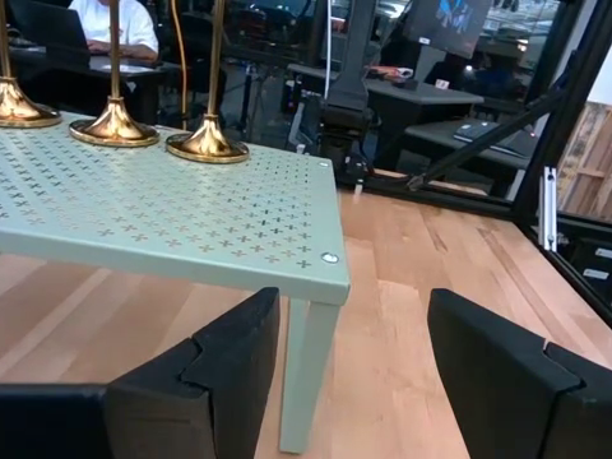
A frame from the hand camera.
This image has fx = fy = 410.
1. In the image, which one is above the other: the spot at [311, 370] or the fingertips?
The fingertips.
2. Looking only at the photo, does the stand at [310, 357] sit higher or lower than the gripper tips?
Lower.
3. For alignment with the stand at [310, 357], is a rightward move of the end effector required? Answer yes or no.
No.
